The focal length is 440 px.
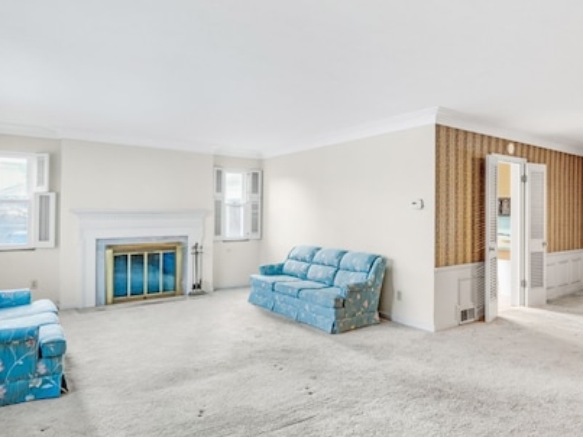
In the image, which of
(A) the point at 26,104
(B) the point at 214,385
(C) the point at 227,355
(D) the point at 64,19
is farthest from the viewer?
(A) the point at 26,104

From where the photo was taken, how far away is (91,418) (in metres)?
3.06

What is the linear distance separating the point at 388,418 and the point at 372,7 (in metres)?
2.58

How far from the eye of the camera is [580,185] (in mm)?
7071

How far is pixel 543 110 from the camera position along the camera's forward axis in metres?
4.62

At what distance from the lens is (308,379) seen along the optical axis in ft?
11.7

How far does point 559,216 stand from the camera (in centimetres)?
671

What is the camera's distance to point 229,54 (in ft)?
11.3

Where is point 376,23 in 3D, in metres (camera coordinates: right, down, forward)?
(0.55, -1.23, 2.75)

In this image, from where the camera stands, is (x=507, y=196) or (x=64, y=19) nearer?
(x=64, y=19)

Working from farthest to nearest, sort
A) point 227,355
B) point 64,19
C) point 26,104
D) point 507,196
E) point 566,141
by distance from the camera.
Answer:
point 507,196, point 566,141, point 26,104, point 227,355, point 64,19

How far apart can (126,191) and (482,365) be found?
18.5ft

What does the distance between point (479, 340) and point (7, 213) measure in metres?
6.25

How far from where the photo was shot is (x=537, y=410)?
9.17 feet

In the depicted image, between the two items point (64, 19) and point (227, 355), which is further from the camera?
point (227, 355)

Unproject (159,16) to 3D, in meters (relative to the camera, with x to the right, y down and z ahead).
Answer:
(-0.79, -1.25, 2.88)

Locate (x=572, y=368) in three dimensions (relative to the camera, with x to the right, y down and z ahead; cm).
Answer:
(248, 133, 354)

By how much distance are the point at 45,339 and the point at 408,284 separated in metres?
3.63

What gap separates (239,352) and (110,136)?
416 centimetres

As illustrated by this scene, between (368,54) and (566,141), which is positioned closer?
(368,54)

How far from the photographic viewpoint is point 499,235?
7.46 meters

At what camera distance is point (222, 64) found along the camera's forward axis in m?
3.68

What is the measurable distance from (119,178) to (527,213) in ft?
20.0
